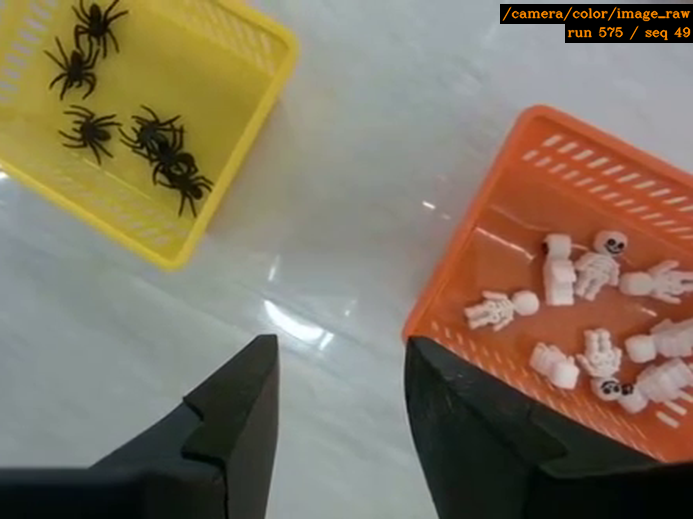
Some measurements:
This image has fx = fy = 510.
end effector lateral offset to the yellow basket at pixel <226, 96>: Left 5.1 centimeters.
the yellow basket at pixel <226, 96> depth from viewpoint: 26.2 centimeters.
